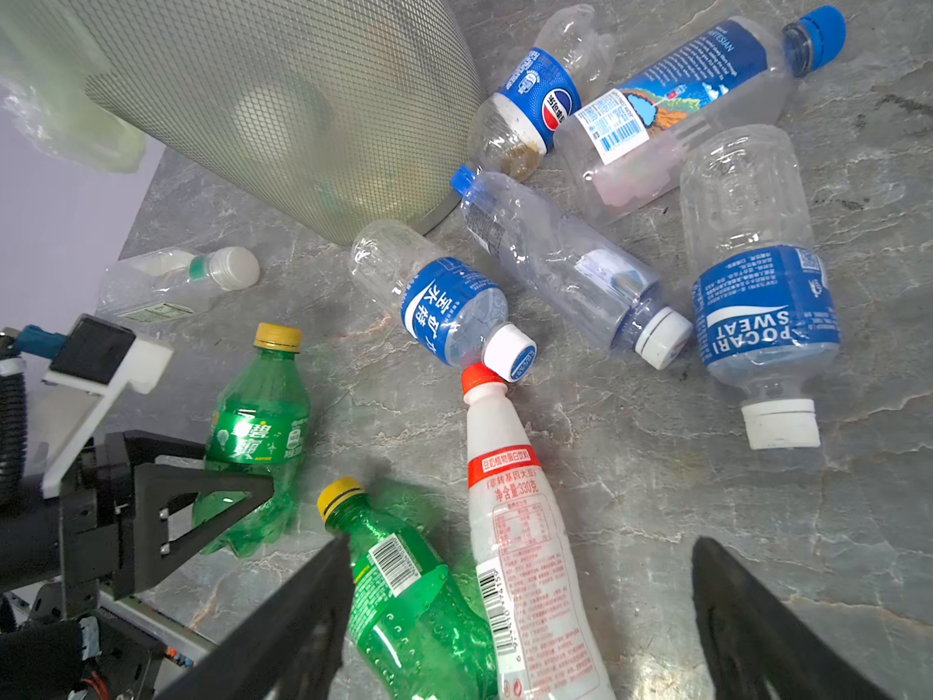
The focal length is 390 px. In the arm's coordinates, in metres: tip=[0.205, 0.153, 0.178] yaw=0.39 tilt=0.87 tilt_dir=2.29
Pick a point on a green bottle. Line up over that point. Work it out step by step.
Green bottle: at (260, 421)
Where the gripper would land: (615, 515)
Gap right in the image: about -0.243 m
Gap up in the image: about 0.060 m
Image right, in the arm's axes = (cos(yaw), sin(yaw)) = (cos(0.39), sin(0.39)) = (0.925, 0.380)
Image up, in the arm's axes = (-sin(yaw), cos(yaw)) = (-0.380, 0.925)
Move = gap right * image right + gap up * image up = -0.243 * (0.925, 0.380) + 0.060 * (-0.380, 0.925) = (-0.248, -0.037) m
Goal = tip + move = (0.205, 0.153) + (-0.248, -0.037) = (-0.043, 0.116) m
Distance to move = sqrt((-0.248)^2 + (-0.037)^2) = 0.251 m
Lined up already (within 0.02 m)? 0.251 >= 0.02, so no
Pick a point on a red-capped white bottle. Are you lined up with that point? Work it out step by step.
Red-capped white bottle: at (547, 654)
Where the gripper would land: (615, 515)
Gap right in the image: about -0.028 m
Gap up in the image: about -0.053 m
Image right, in the arm's axes = (cos(yaw), sin(yaw)) = (cos(0.39), sin(0.39)) = (0.925, 0.380)
Image up, in the arm's axes = (-sin(yaw), cos(yaw)) = (-0.380, 0.925)
Move = gap right * image right + gap up * image up = -0.028 * (0.925, 0.380) + (-0.053) * (-0.380, 0.925) = (-0.006, -0.060) m
Goal = tip + move = (0.205, 0.153) + (-0.006, -0.060) = (0.199, 0.093) m
Distance to move = sqrt((-0.006)^2 + (-0.060)^2) = 0.060 m
Lined up (within 0.02 m)? 0.060 >= 0.02, so no
